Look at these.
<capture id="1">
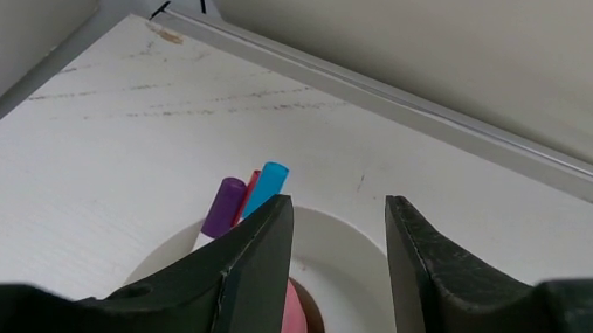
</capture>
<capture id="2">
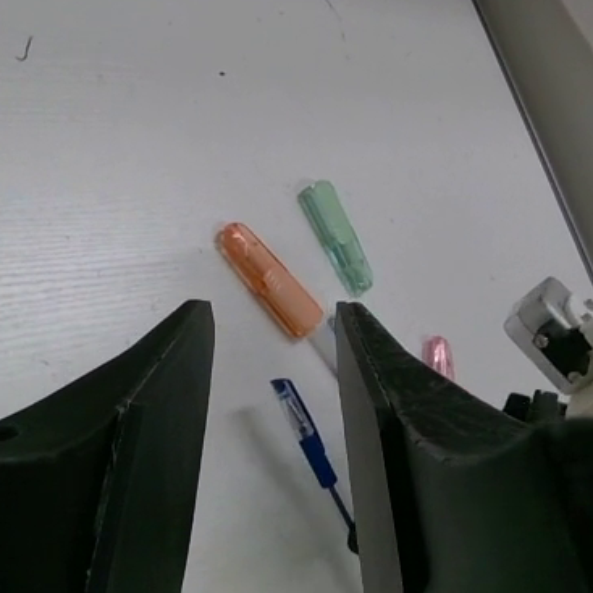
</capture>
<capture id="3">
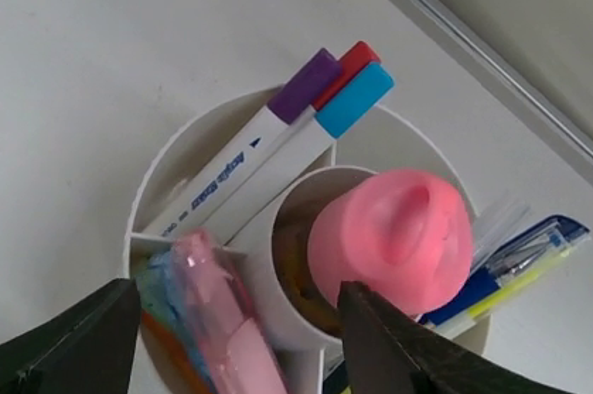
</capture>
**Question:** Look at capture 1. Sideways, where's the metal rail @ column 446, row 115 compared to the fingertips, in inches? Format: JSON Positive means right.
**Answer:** {"right_in": 3}

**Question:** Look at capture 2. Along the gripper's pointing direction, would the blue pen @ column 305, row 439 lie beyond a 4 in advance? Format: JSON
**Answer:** {"value": false}

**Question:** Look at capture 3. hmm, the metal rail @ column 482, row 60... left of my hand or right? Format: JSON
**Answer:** {"value": "right"}

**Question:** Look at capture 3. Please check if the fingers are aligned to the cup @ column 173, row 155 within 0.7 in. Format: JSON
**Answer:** {"value": false}

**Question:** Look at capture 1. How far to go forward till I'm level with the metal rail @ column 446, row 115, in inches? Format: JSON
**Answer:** {"value_in": 8}

